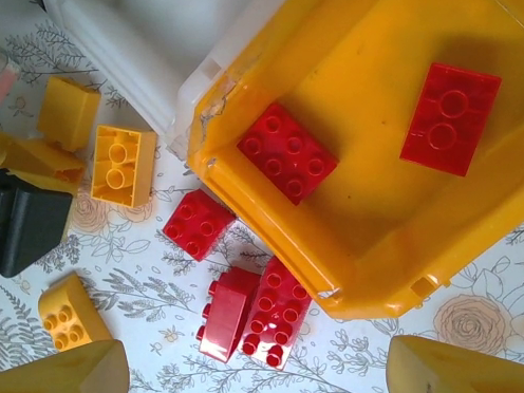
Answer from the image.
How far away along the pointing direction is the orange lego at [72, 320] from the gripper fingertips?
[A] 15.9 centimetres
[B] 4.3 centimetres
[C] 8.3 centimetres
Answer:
A
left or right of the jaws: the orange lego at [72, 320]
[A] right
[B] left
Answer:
B
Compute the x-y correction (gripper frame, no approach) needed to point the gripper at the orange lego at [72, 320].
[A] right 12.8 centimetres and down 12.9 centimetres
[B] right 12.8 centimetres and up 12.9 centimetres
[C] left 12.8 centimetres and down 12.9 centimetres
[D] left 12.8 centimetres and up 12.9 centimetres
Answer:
C
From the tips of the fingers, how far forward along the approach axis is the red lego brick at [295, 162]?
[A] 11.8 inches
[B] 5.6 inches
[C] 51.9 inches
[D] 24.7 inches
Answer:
B
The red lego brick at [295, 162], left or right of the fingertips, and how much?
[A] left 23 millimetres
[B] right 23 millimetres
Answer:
B
